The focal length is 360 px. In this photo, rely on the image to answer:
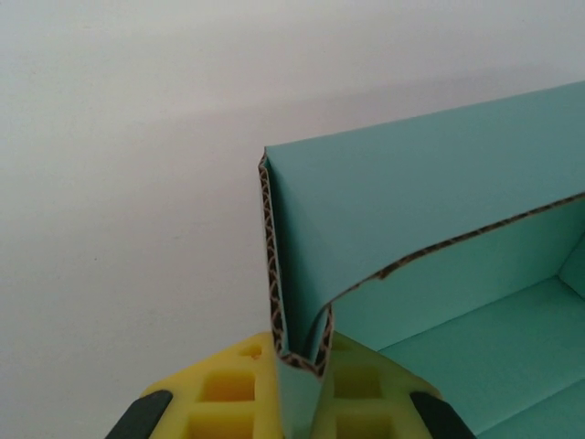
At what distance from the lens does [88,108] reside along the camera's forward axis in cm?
19.4

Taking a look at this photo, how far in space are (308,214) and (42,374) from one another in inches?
5.89

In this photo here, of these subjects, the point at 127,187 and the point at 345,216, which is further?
the point at 127,187

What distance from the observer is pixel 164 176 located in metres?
0.182

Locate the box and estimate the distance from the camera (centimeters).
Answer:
[402, 210], 7.9 centimeters

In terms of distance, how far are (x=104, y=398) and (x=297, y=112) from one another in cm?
16.4

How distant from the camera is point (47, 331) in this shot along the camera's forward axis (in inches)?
6.27

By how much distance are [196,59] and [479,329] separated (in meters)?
0.201

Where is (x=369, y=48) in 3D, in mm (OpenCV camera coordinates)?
(47, -100, 209)

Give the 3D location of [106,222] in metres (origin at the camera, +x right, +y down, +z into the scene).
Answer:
(-0.090, 0.002, 0.175)

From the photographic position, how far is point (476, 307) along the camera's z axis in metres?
0.160

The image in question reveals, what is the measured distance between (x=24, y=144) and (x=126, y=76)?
0.212 feet

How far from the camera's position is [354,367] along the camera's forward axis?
7.2 cm

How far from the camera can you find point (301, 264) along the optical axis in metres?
0.075

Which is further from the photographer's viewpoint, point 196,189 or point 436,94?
point 436,94

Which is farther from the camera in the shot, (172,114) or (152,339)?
(172,114)

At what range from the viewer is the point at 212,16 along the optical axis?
21.4 centimetres

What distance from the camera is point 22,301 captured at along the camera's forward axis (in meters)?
0.163
